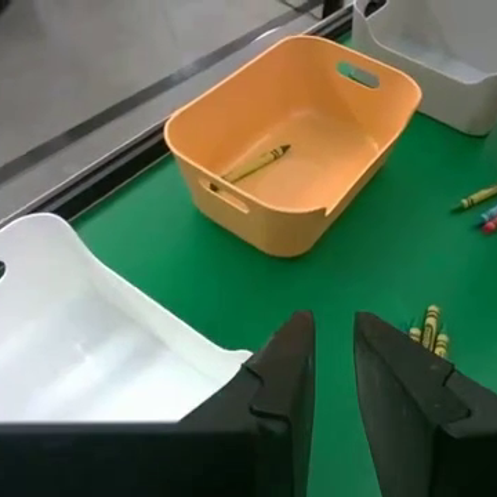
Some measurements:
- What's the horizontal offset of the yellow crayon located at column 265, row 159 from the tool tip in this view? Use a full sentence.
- The off-center distance of the yellow crayon located at column 265, row 159 from the gripper centerline is 39 millimeters left.
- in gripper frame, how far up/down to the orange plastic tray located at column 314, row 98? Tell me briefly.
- Go 47 millimeters up.
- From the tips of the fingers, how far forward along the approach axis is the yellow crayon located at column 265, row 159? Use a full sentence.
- Along the tool axis, the yellow crayon located at column 265, row 159 sits beyond the tool tip by 334 millimeters.
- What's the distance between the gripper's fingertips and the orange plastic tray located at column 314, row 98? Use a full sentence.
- The orange plastic tray lies roughly 396 millimeters from the fingertips.
